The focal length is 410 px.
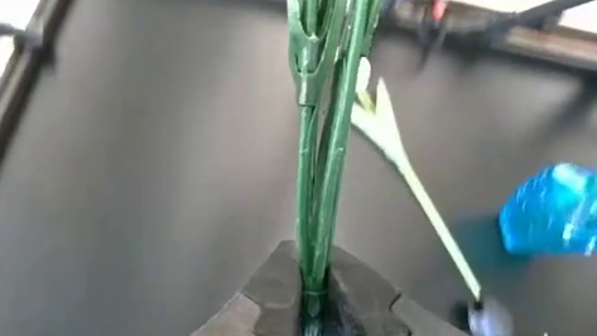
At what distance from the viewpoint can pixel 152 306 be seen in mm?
337

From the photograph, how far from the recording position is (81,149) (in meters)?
0.38

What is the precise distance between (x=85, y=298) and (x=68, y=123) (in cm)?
17.4

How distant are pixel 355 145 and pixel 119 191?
0.811 ft

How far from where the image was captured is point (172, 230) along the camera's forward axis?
36.8cm

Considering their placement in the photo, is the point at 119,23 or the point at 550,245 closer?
the point at 550,245

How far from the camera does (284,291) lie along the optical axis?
0.241ft

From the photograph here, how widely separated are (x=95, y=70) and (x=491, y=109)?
1.516 feet

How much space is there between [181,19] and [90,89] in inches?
5.36

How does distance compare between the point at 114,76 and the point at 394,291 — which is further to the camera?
the point at 114,76

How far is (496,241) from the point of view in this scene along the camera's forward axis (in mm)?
440

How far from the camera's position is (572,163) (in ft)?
1.67

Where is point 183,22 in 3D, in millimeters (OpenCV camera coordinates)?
(-135, -170, 475)

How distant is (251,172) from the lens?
0.41 m

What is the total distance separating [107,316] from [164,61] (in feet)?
0.89

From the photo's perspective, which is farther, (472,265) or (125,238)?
(472,265)

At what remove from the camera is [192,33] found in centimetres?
47.1

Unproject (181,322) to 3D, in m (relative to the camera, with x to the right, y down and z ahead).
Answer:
(-0.100, 0.132, 0.336)

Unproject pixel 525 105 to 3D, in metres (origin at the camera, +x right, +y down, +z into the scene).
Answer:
(0.283, -0.078, 0.533)

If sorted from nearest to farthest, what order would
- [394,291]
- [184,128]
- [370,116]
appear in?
[394,291] → [184,128] → [370,116]

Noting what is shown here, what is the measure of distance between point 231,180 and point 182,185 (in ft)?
0.16

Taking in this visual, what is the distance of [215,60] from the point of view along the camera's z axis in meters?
0.46

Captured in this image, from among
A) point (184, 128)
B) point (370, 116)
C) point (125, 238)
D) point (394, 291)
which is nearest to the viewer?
point (394, 291)
